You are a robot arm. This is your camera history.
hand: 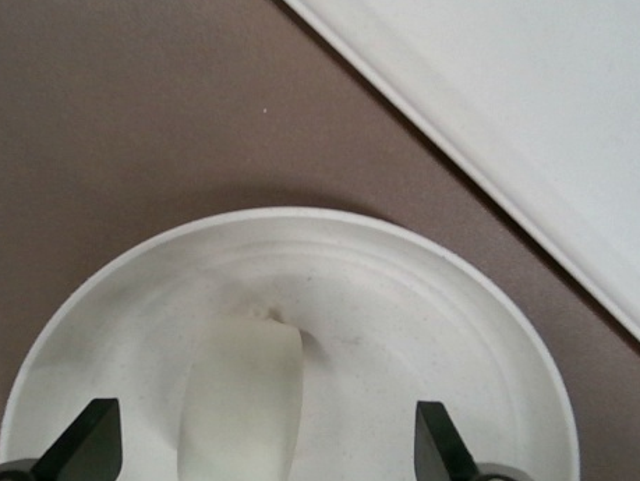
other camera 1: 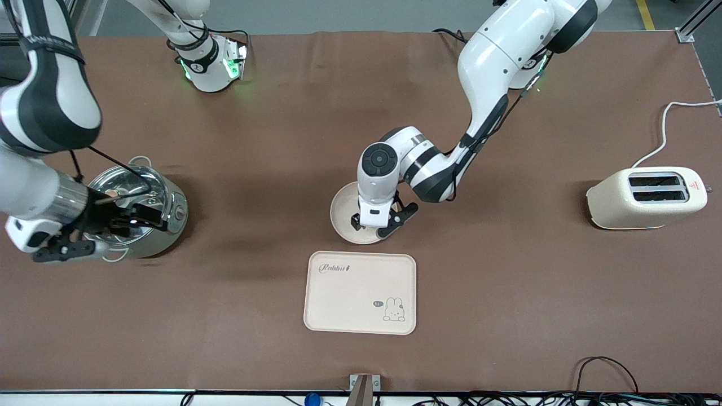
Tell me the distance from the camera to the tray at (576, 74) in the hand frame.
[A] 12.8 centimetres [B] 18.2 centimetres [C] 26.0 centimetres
B
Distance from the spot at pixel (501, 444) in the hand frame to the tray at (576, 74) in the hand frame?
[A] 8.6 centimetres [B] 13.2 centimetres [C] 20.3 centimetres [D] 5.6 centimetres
B
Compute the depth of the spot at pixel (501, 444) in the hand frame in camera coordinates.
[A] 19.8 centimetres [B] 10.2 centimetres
A
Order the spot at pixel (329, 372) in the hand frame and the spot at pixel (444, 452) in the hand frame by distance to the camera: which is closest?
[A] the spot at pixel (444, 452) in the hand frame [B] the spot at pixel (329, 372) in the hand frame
A
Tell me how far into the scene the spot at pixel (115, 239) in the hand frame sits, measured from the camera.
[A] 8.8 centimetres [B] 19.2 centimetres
B
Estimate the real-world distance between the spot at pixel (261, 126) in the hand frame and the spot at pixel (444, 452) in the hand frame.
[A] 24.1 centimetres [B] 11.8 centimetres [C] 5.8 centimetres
B
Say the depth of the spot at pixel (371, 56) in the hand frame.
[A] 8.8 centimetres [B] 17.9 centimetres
B
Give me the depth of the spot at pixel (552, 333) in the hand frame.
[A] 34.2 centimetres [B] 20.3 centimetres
B
